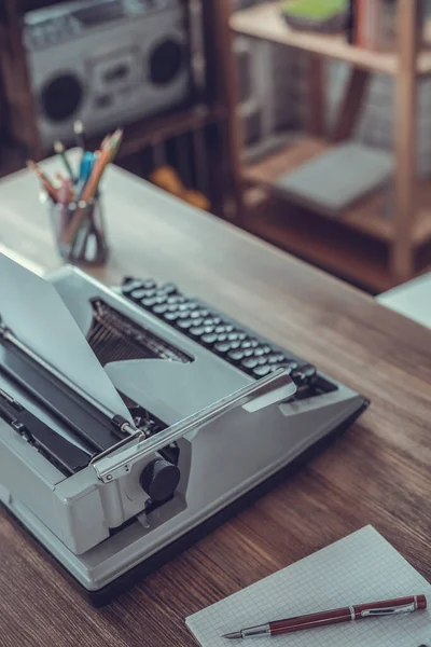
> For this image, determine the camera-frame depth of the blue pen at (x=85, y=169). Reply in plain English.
Its depth is about 6.3 ft.
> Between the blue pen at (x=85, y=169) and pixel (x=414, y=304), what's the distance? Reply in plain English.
About 1.8 ft.
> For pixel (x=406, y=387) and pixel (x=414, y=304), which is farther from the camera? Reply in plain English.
Pixel (x=414, y=304), it's more distant.
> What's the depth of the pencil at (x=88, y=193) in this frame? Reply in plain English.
Around 6.2 ft.
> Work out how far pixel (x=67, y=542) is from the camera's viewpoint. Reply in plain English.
I'd estimate 4.7 ft.
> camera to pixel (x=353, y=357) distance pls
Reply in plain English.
5.6 ft.
